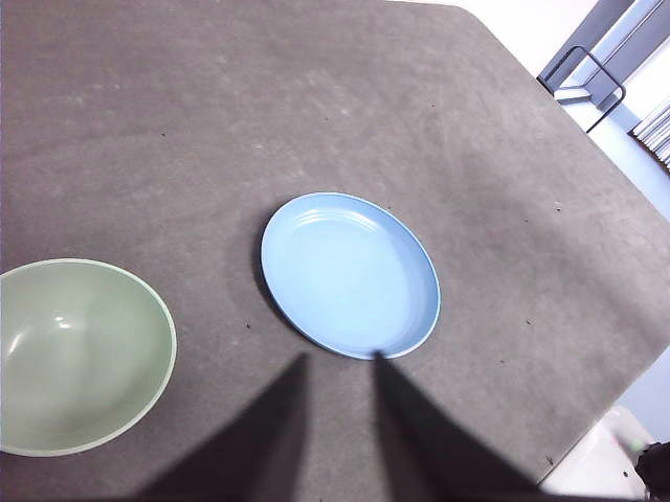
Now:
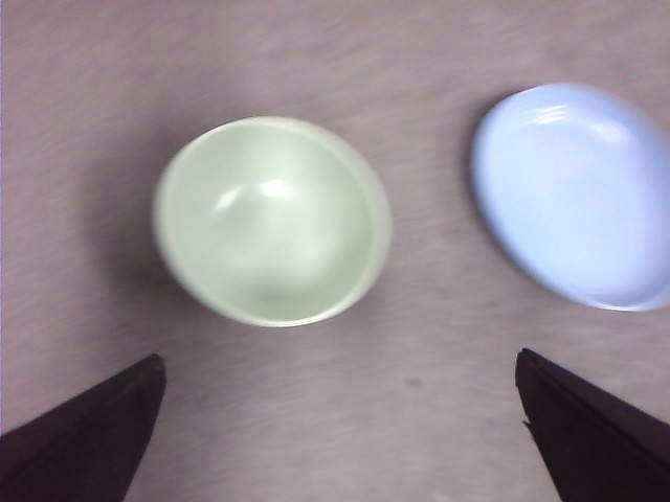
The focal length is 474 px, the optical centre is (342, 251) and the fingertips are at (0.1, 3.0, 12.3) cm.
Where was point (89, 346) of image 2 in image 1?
out of view
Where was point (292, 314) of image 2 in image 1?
[97, 435]
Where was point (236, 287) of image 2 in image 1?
[34, 428]
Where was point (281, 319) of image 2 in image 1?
[85, 443]
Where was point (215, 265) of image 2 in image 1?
[8, 412]
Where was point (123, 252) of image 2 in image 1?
out of view
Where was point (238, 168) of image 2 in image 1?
[21, 314]
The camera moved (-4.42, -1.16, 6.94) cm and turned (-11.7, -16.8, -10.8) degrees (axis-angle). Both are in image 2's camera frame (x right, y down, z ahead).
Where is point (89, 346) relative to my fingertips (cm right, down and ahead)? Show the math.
Match in image 1: out of view, so can't triangulate
Depth by eye ~ 30.0 cm
Right of the camera = (x - centre x) * depth / focal length = (89 - 342) * 30.0 / 474 = -16.0 cm
Down from the camera = (y - centre y) * depth / focal length = (346 - 251) * 30.0 / 474 = 6.0 cm
Offset = (right, down, depth) - fingertips = (-16.0, 6.0, 30.0) - (0.1, 3.0, 12.3) = (-16.1, 3.0, 17.7) cm
Between the fingers? no
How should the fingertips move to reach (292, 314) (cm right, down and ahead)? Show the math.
Match in image 1: (97, 435)
Lens distortion: small
Without the rotation = (97, 435) rotated by (11.7, 16.8, 10.8) degrees = (244, 288)
Disparity in x = 244 - 292 = -48 px
Pixels from centre = 244 - 342 = -98 px
Depth = (focal length * move right - pixels from centre * move ahead) / disparity = (474 * (-4.42) - (-98) * 6.94) / (-48) = (-2095.08 - (-680.12)) / (-48) = -1414.96 / (-48) = 29.5 cm
Right of the camera = (x - centre x) * depth / focal length = (292 - 342) * 29.5 / 474 = -3.1 cm
Down from the camera = (y - centre y) * depth / focal length = (314 - 251) * 29.5 / 474 = 3.9 cm
Offset = (right, down, depth) - fingertips = (-3.1, 3.9, 29.5) - (0.1, 3.0, 12.3) = (-3.2, 0.9, 17.2) cm
Between the fingers? no
